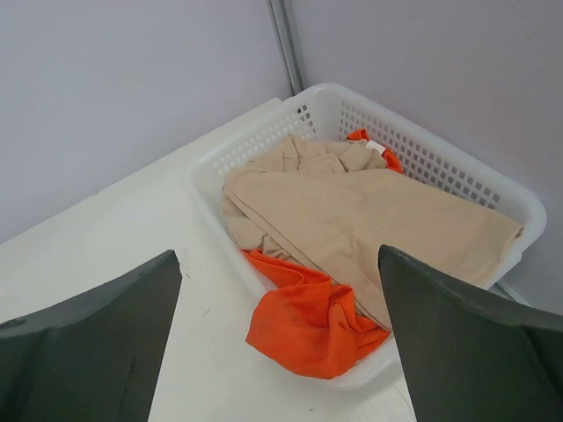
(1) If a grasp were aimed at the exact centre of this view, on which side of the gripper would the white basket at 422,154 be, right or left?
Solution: right
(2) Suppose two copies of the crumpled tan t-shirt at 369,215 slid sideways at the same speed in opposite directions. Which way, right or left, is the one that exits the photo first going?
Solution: right
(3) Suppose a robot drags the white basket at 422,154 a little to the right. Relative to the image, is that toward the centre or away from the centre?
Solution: away from the centre
